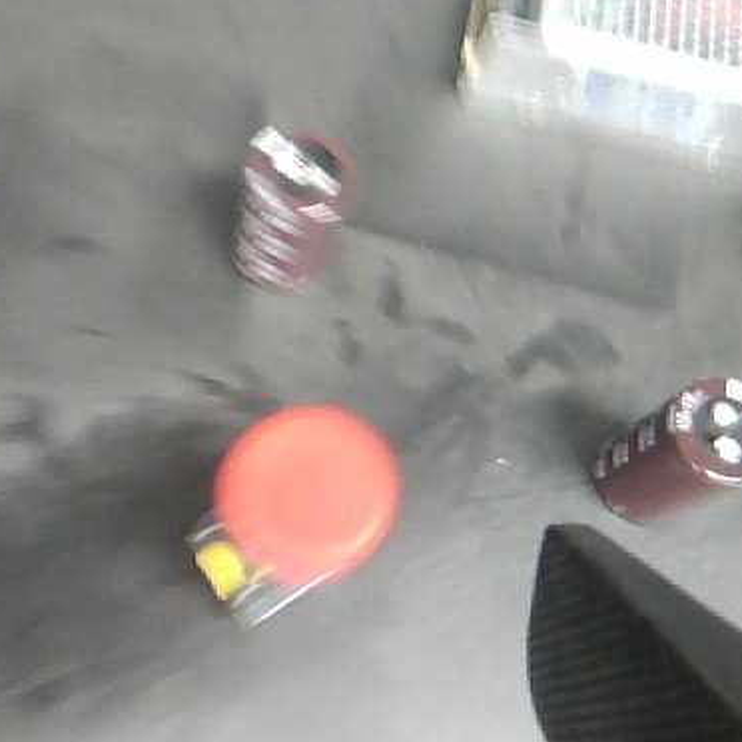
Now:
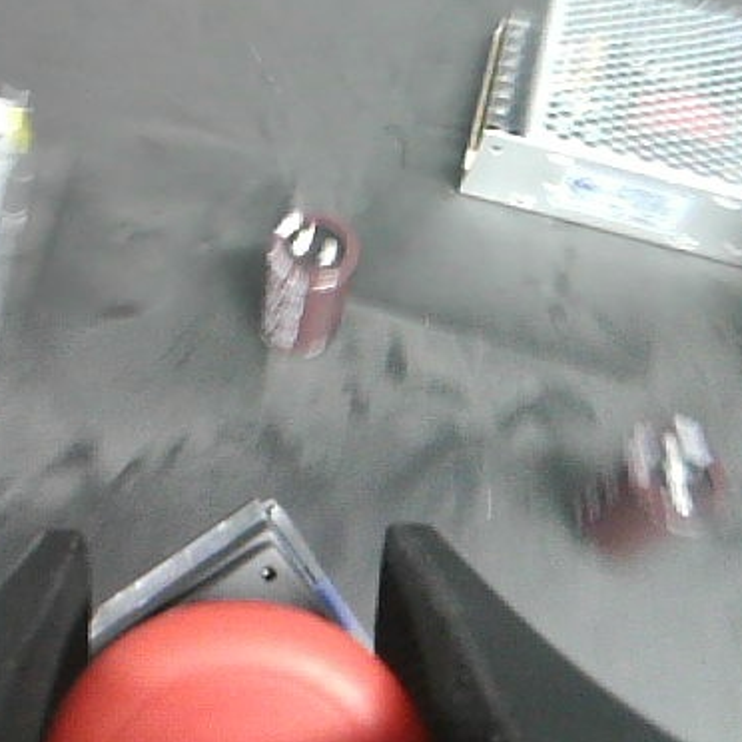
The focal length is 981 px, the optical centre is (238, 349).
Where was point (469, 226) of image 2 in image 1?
[469, 134]
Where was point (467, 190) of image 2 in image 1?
[466, 90]
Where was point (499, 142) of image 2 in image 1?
[504, 30]
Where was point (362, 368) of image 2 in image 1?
[354, 303]
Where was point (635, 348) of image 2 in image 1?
[658, 274]
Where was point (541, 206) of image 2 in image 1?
[550, 108]
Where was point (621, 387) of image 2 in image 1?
[642, 316]
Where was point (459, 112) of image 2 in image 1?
out of view
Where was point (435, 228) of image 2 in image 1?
[432, 137]
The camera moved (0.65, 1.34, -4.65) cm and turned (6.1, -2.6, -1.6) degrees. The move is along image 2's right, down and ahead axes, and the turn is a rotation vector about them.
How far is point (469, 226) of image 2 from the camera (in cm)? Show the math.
Same point in image 1: (469, 134)
Lens distortion: small
Without the rotation = (469, 134) rotated by (-6.1, 2.6, 1.6) degrees = (517, 247)
Shift in x = 517 - 469 = 48 px
Pixels from centre = 517 - 238 = 279 px
Depth = (focal length · move right - pixels from centre · move ahead) / shift = (981 · 0.65 - 279 · (-4.65)) / 48 = (637.65 - (-1297.35)) / 48 = 1935 / 48 = 40.3 cm
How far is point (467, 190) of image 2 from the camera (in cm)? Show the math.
Same point in image 1: (466, 90)
Lens distortion: small
Without the rotation = (466, 90) rotated by (-6.1, 2.6, 1.6) degrees = (514, 204)
Shift in x = 514 - 467 = 47 px
Pixels from centre = 514 - 238 = 276 px
Depth = (focal length · move right - pixels from centre · move ahead) / shift = (981 · 0.65 - 276 · (-4.65)) / 47 = (637.65 - (-1283.4)) / 47 = 1921.05 / 47 = 40.9 cm
